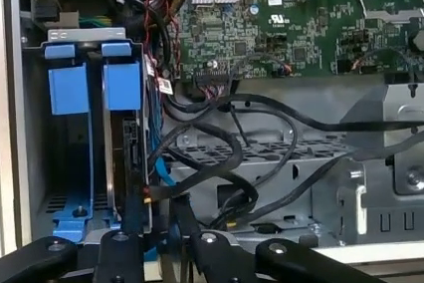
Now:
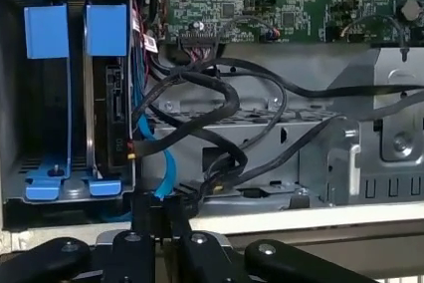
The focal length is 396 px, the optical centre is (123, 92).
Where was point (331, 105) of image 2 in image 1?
[346, 136]
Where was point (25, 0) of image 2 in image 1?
[49, 61]
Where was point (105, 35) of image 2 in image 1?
[121, 91]
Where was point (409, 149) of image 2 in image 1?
[423, 183]
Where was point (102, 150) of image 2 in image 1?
[121, 194]
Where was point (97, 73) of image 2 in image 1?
[114, 125]
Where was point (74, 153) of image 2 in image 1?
[96, 193]
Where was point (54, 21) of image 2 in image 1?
[75, 80]
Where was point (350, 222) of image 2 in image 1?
[359, 261]
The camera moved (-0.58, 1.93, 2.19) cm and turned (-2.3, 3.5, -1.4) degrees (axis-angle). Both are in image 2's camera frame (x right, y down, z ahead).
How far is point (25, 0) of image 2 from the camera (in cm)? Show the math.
Same point in image 1: (49, 61)
Lens distortion: small
Corrected for the turn = (49, 61) rotated by (2.3, -3.5, 1.4) degrees = (24, 42)
Parallax in y = 42 - 0 = 42 px
Pixels from centre = 42 - 92 = -50 px
Depth = (focal length * move down - pixels from centre * move ahead) / parallax = (396 * 1.93 - (-50) * 2.19) / 42 = (764.28 - (-109.5)) / 42 = 873.78 / 42 = 20.8 cm
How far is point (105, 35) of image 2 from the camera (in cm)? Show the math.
Same point in image 1: (121, 91)
Lens distortion: small
Corrected for the turn = (121, 91) rotated by (2.3, -3.5, 1.4) degrees = (97, 75)
Parallax in y = 75 - 35 = 40 px
Pixels from centre = 75 - 92 = -17 px
Depth = (focal length * move down - pixels from centre * move ahead) / parallax = (396 * 1.93 - (-17) * 2.19) / 40 = (764.28 - (-37.23)) / 40 = 801.51 / 40 = 20.0 cm
